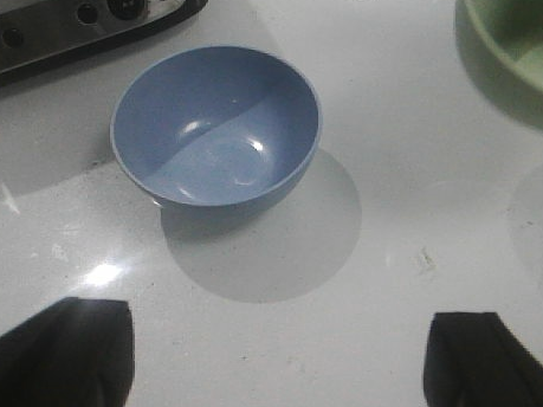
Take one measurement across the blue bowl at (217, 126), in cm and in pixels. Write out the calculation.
Actual span ~ 13.2 cm
Edges: (111, 128), (320, 128)
Span in the image = 320 - 111 = 209 px
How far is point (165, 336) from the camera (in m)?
0.35
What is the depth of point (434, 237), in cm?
38.3
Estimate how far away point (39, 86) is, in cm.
46.6
